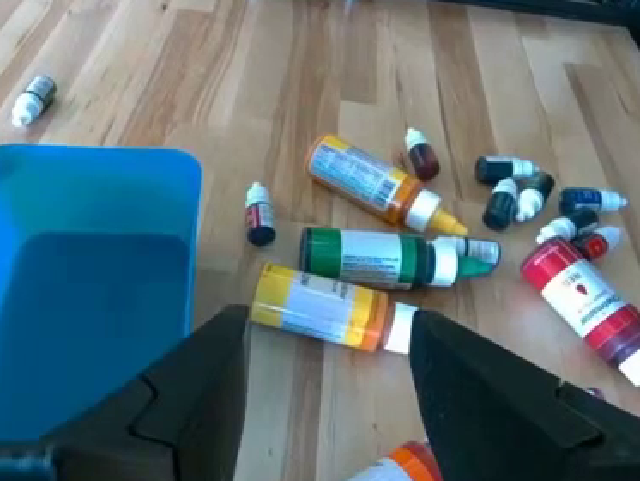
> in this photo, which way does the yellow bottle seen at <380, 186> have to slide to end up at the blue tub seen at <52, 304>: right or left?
left
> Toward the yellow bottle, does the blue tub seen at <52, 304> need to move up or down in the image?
up
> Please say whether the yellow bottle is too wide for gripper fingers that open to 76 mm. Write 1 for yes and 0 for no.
0
